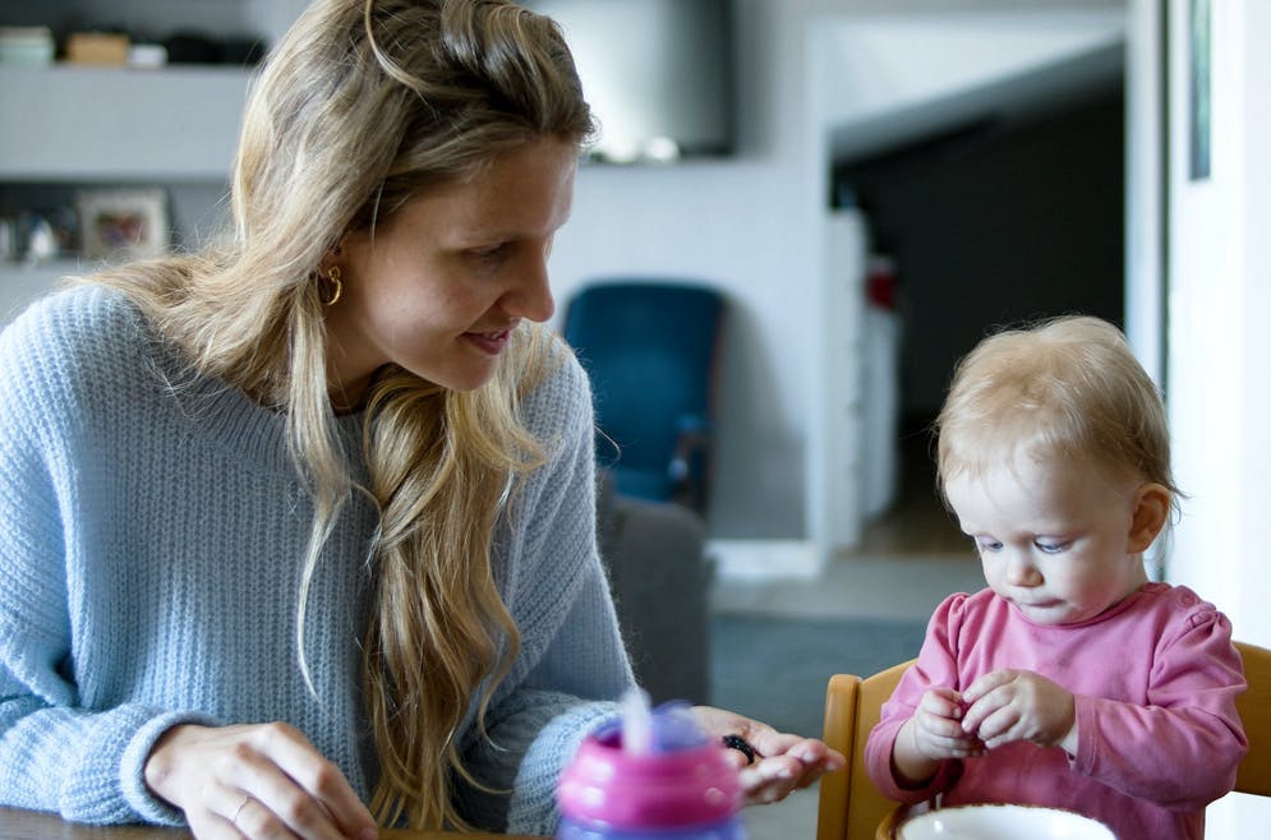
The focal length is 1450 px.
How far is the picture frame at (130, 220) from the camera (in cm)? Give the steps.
Edges: (78, 224), (171, 224)
Real size: about 33.9 cm
Apparent size = 171 - 78 = 93 px
Distance = focal length * real size / apparent size = 1450 * 33.9 / 93 = 528.5 cm
